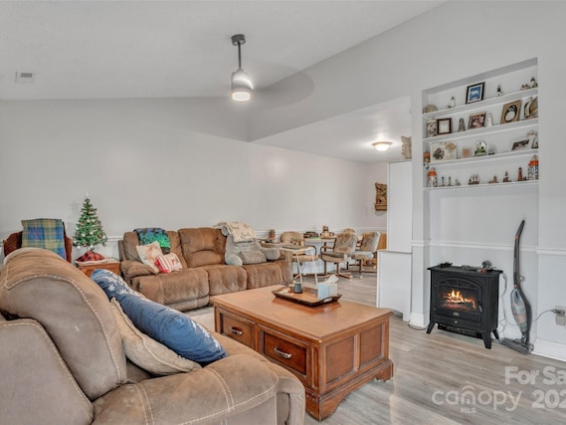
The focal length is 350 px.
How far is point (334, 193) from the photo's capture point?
758 cm

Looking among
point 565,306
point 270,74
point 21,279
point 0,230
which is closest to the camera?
point 21,279

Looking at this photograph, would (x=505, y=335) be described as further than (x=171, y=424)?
Yes

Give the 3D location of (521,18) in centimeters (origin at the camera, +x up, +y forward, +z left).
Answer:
(164, 295, -202)

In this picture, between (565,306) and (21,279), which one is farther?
(565,306)

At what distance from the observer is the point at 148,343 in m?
1.25

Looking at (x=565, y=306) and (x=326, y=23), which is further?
(x=326, y=23)

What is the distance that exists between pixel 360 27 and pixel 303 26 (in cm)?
65

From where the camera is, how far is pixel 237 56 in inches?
161

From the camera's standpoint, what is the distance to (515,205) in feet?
10.6

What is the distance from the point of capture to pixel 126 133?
16.1ft

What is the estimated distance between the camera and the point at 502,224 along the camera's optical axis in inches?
131

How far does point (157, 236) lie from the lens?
472cm

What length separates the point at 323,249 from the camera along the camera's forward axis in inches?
268

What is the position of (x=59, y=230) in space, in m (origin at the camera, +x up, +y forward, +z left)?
(-0.20, 3.91, 2.45)

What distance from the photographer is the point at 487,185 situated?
10.6ft

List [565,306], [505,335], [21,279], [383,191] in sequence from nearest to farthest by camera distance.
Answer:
[21,279]
[565,306]
[505,335]
[383,191]

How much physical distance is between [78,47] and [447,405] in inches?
160

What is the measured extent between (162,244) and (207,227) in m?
0.90

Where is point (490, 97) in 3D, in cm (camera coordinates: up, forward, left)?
(109, 329, -196)

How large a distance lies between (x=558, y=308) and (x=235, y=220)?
441cm

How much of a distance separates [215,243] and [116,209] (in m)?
1.41

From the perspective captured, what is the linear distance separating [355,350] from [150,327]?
134cm
